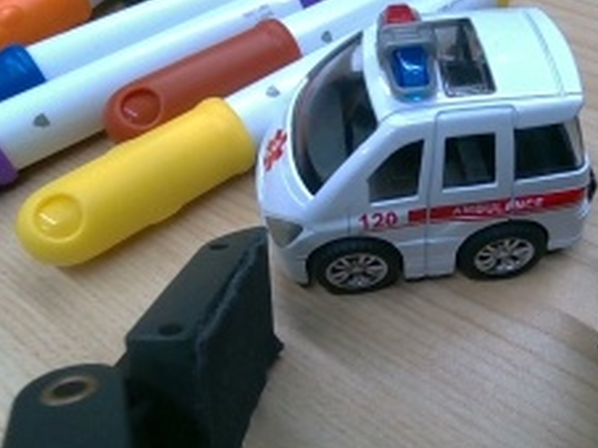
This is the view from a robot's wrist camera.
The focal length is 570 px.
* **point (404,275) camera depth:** 11.3 cm
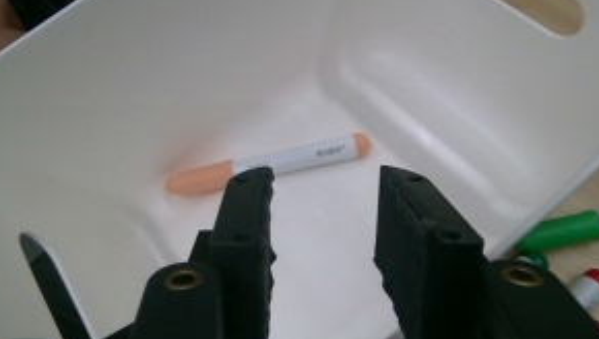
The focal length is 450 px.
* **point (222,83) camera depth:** 26.6 cm
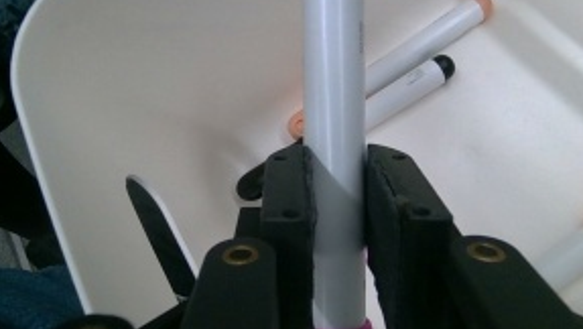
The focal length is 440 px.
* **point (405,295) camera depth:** 7.4 cm
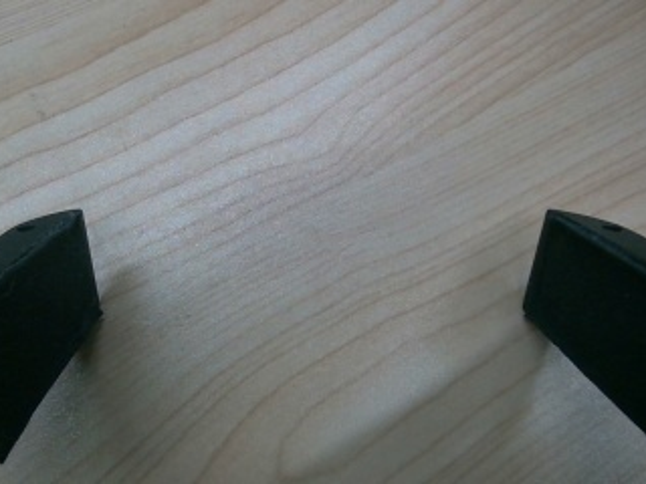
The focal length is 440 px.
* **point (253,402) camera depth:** 9.6 cm
